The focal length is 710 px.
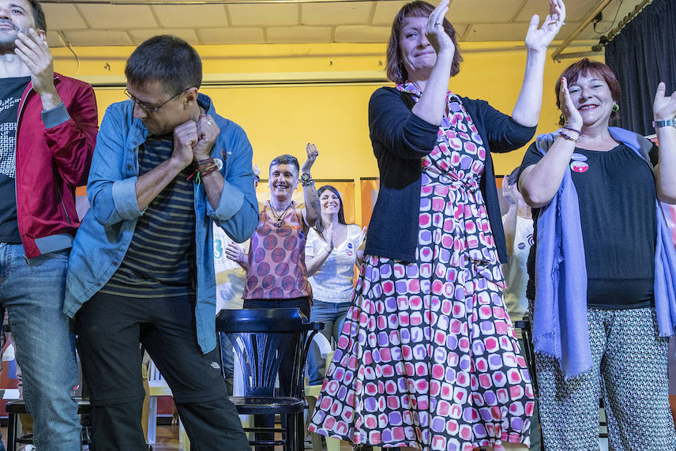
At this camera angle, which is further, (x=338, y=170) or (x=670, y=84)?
(x=338, y=170)

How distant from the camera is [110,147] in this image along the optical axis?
2.01 metres

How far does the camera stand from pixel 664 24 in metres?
6.27

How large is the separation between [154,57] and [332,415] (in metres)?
1.15

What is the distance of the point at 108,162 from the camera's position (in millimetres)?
1986

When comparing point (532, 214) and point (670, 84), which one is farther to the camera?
point (670, 84)

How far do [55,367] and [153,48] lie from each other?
933 millimetres

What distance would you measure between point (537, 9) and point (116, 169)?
6.13 meters

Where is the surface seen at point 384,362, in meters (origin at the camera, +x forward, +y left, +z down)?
(2.03, -0.13, 0.39)

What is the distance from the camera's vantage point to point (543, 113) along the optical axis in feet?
26.7

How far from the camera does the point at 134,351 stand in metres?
2.01

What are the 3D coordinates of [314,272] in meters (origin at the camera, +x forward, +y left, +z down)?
(4.93, 0.17, 0.33)

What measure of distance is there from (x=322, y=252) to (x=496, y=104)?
12.6ft

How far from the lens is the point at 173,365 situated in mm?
2060

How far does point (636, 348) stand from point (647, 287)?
8.0 inches

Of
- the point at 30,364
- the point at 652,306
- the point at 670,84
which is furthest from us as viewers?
the point at 670,84

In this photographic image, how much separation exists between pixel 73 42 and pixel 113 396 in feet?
21.4

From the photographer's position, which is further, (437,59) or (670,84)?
(670,84)

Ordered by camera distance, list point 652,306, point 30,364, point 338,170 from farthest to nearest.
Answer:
point 338,170, point 652,306, point 30,364

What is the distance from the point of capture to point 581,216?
7.69 feet

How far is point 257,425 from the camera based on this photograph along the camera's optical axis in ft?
12.2

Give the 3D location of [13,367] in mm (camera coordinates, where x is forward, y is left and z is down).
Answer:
(5971, 2839, 1243)

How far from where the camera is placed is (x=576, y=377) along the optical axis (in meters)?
2.23
